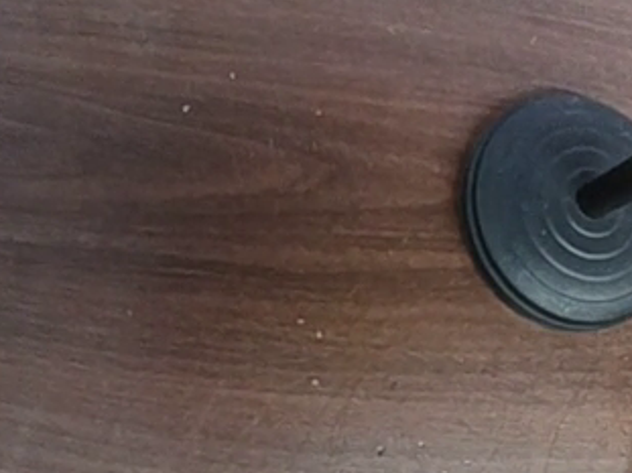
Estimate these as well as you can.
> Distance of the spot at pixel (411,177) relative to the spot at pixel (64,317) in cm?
16.3 centimeters
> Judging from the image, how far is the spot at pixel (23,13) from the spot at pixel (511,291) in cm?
26.3 centimeters
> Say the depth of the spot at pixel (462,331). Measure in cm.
29.0 centimeters
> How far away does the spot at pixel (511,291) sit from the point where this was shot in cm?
28.5 centimeters
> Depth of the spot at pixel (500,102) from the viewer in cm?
31.5 centimeters
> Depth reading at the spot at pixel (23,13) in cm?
30.2 centimeters
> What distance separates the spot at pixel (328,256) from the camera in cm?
29.2 centimeters
